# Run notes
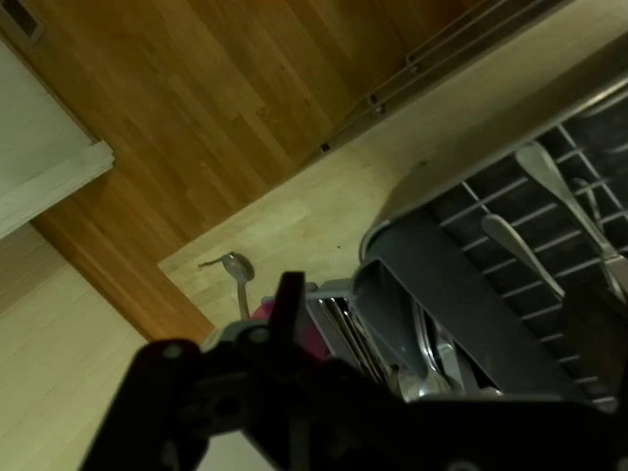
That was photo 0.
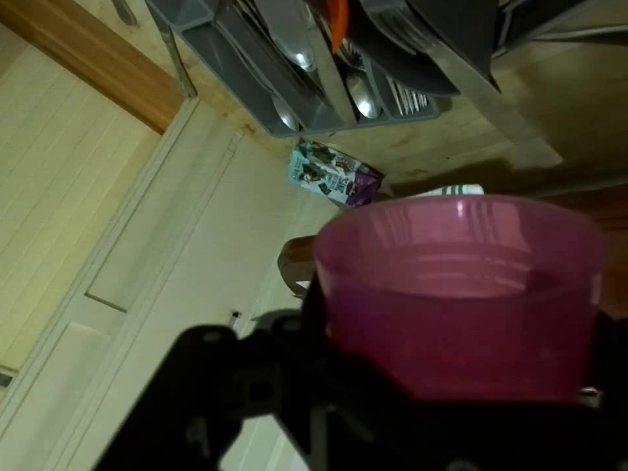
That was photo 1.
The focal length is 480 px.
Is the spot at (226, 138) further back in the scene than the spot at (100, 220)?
no
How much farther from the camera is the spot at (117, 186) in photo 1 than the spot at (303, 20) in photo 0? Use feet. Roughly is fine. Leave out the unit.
4
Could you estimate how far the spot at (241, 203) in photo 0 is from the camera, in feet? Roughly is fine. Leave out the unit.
6
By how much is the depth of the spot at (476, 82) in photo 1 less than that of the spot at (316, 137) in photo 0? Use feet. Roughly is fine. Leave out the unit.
4
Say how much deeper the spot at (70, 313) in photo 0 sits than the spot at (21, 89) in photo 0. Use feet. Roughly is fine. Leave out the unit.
2
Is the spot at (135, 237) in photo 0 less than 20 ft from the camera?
yes
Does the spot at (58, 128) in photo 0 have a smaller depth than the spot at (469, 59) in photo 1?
no
